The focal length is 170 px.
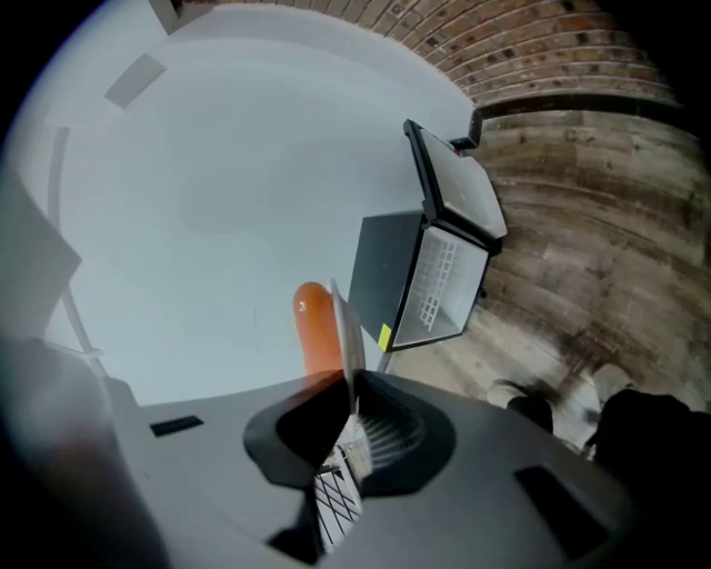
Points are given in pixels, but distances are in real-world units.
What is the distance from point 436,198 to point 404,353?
0.981m

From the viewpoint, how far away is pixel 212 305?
58.4cm

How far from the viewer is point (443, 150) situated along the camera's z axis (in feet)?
1.495

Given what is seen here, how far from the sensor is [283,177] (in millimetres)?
520

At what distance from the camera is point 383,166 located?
2.069 ft

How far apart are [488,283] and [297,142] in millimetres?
946

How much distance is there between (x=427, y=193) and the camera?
1.229 feet

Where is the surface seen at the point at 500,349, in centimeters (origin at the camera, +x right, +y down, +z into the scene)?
(60.3, 26.7, 54.5)

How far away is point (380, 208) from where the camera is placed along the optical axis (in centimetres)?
70.5

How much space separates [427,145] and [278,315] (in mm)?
870

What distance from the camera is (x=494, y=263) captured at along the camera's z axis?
0.591m

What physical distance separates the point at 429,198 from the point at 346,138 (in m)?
0.451

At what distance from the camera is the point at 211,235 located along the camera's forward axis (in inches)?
19.48

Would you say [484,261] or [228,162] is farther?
[484,261]

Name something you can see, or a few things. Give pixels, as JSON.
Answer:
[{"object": "food", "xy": [316, 328]}, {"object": "plate", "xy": [346, 328]}]

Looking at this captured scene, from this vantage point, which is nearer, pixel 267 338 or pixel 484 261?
pixel 484 261

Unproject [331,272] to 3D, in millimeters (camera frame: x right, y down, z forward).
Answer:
(-106, -56, 744)

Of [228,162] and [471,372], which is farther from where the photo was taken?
[471,372]
